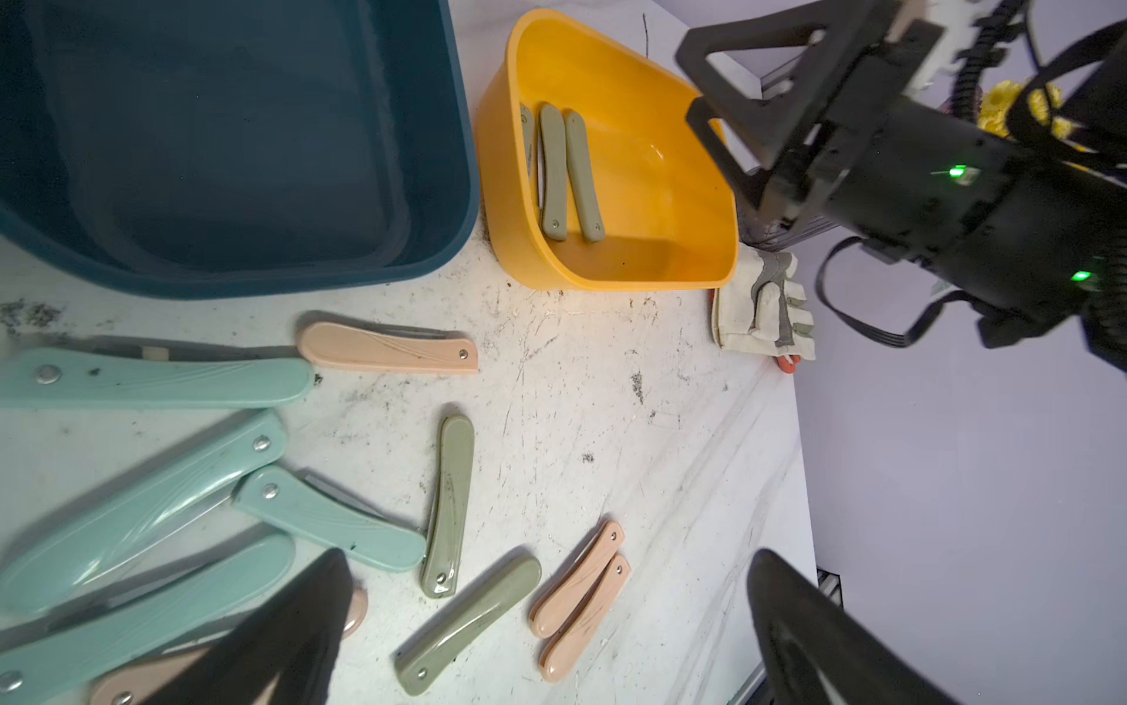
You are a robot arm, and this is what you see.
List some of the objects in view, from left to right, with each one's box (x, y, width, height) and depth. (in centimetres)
dark blue plastic bin: [0, 0, 479, 298], 18.2 cm
yellow plastic bin: [476, 9, 262, 282], 41.0 cm

